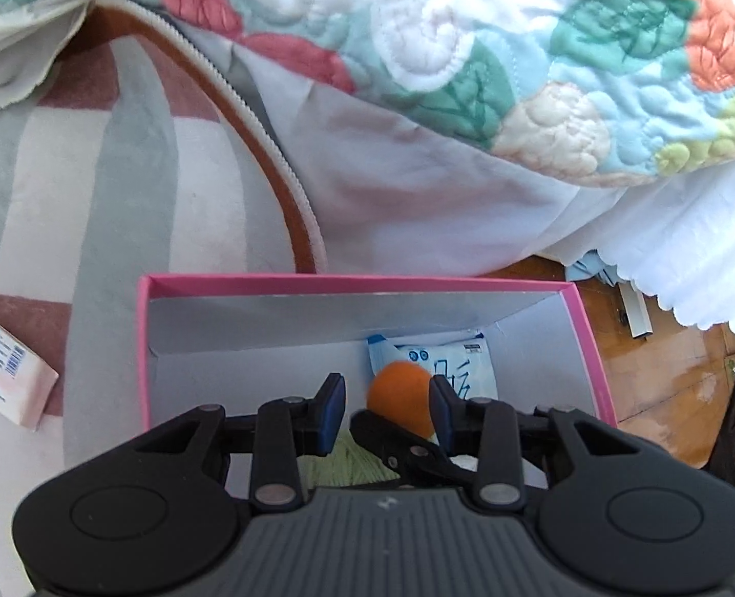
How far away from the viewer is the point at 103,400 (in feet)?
0.580

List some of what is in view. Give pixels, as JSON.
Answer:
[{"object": "soap-like carton", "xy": [7, 372]}, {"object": "orange ball", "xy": [400, 398]}, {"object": "striped rug", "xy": [47, 209]}]

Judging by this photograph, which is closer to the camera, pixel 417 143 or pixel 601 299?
pixel 417 143

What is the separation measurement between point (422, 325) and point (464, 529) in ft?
0.704

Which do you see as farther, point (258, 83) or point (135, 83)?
point (135, 83)

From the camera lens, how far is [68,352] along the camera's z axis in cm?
17.4

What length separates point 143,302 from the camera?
0.359ft

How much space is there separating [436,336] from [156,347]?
206 mm

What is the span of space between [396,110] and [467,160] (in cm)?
4.7

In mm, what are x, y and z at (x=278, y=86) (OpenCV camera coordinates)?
(-42, -98, 155)

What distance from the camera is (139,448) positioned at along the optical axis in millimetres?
70

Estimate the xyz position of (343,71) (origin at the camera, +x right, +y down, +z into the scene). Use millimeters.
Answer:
(-11, -96, 142)

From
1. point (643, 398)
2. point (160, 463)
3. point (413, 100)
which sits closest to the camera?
point (160, 463)

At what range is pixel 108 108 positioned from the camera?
196 mm

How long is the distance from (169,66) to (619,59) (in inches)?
8.90

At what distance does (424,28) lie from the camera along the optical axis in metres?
0.125

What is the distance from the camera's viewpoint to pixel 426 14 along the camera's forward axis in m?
0.121

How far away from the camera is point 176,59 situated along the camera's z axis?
14.4 centimetres
